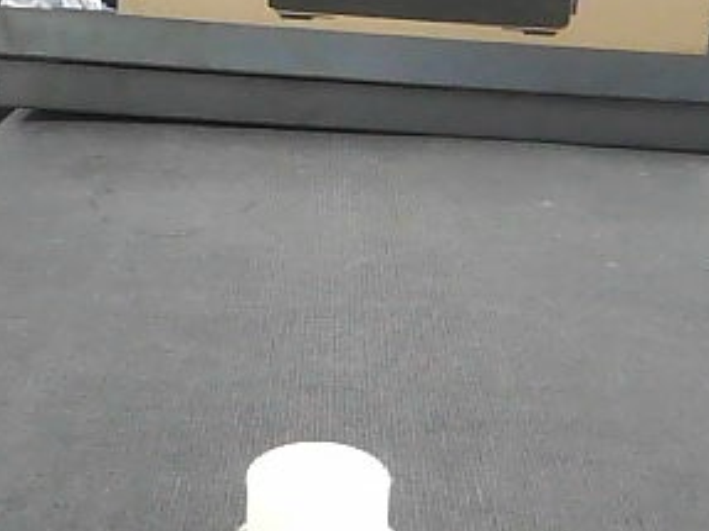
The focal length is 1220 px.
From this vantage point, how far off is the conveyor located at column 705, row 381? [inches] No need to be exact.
22 in.

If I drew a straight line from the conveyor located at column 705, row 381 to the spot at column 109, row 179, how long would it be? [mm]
436 mm.

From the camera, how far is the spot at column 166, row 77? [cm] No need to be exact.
95 cm.

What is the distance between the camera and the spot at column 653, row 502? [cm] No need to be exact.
45 cm.

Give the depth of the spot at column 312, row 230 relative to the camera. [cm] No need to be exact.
73 cm.

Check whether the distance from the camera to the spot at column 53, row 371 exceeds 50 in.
No.

